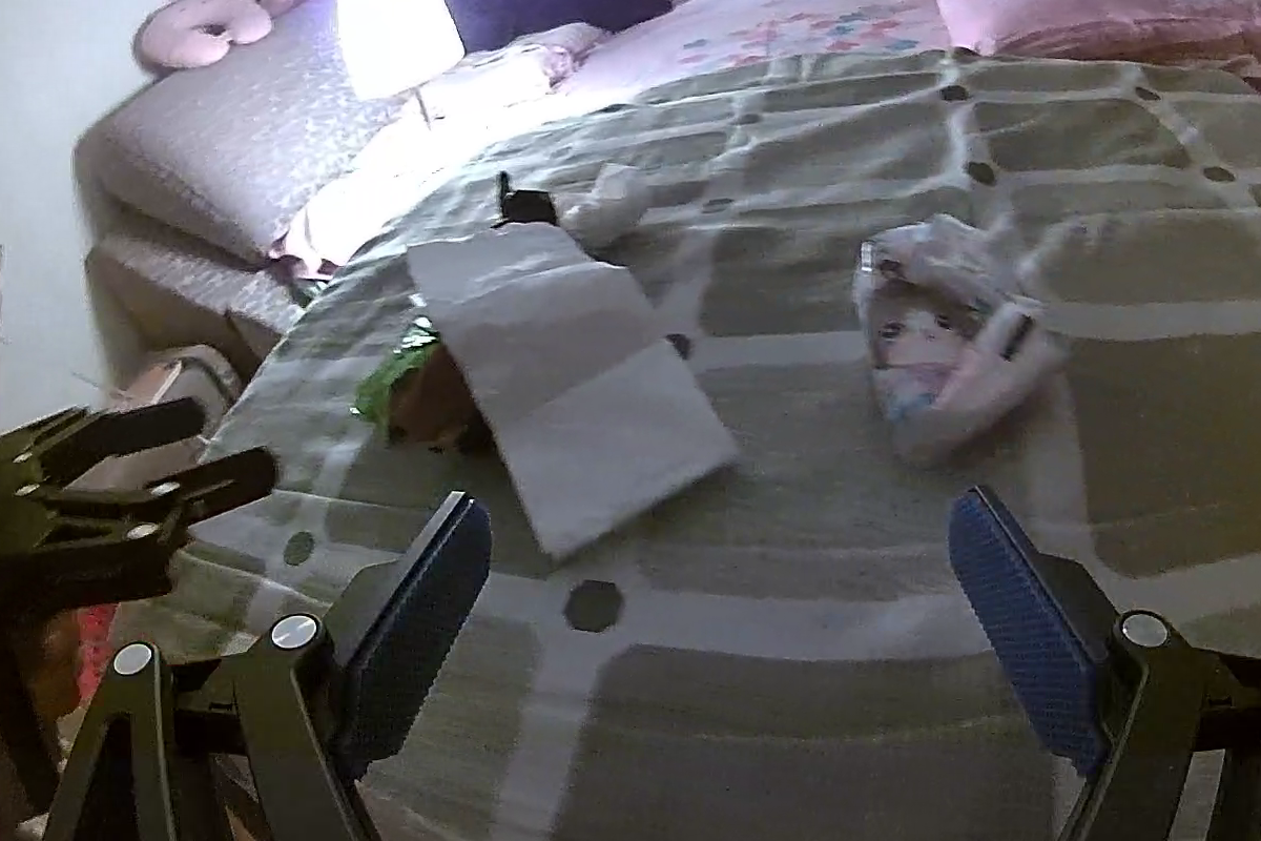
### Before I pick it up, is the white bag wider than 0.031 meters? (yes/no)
Yes

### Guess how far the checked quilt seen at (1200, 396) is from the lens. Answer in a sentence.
The checked quilt appears at a camera distance of 0.157 meters.

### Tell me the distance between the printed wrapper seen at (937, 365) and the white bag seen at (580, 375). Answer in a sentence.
The actual distance between the printed wrapper and the white bag is close to 0.101 meters.

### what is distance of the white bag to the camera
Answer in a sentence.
The distance between the lens and the white bag is 0.188 meters.

